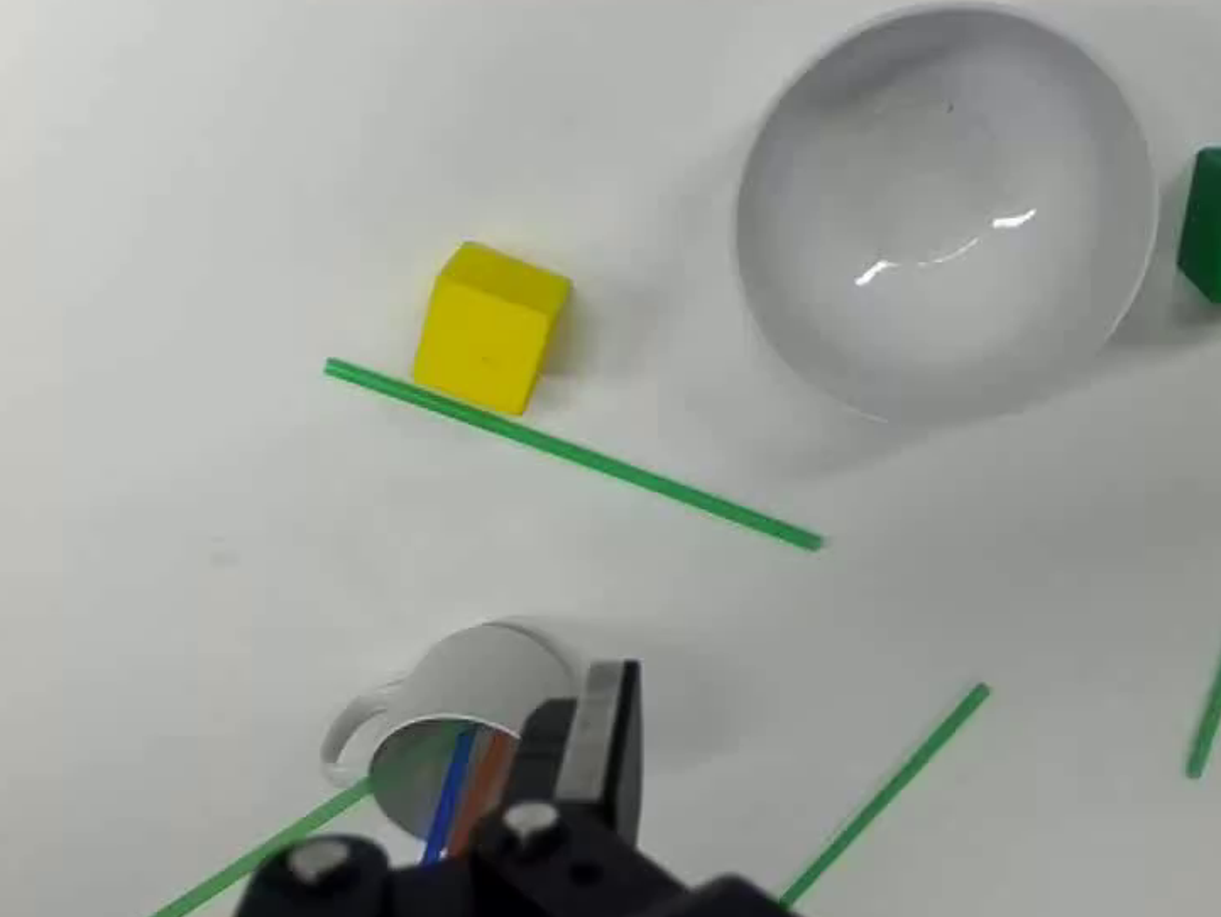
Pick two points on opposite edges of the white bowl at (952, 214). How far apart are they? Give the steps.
Real span ~ 14.6 cm
Edge pixels: (777, 349), (1111, 81)
Span in pixels = sqrt((1111 - 777)**2 + (349 - 81)**2) = 428 px
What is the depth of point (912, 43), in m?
0.444
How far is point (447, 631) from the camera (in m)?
0.629
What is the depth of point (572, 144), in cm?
50.0
